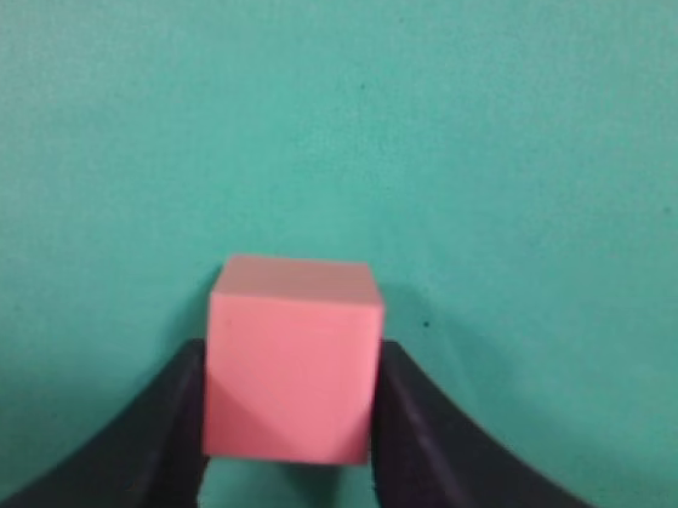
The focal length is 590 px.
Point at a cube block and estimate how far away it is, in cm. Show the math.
Pixel: (294, 335)
Endpoints: (207, 354), (376, 366)
Apparent span = sqrt((376 - 207)**2 + (366 - 354)**2) = 169 px
Actual span ~ 3.1 cm
Depth = focal length * actual span / apparent span = 590 * 3.1 / 169 = 10.8 cm
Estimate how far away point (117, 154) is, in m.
0.147
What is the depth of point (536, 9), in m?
0.147
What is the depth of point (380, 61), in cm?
14.8
